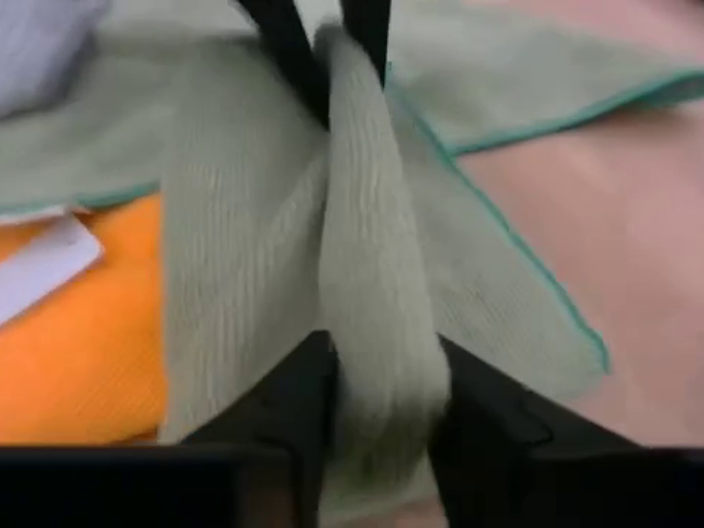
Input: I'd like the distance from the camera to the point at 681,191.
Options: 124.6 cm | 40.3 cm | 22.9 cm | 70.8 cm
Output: 22.9 cm
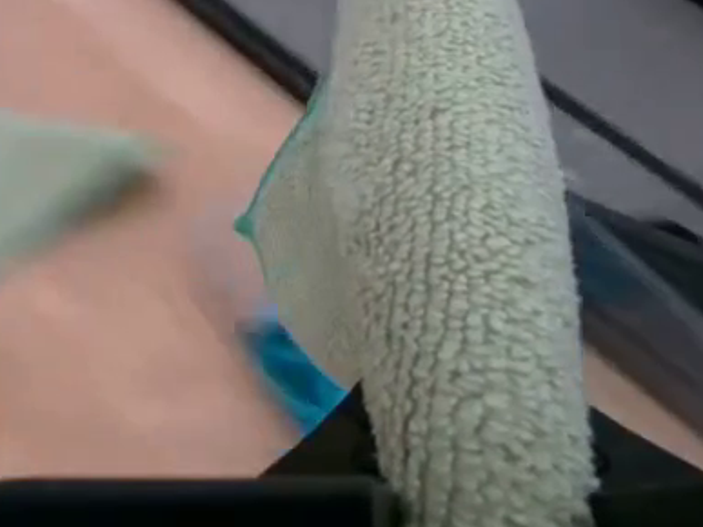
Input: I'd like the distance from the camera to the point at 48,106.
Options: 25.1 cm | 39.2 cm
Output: 39.2 cm
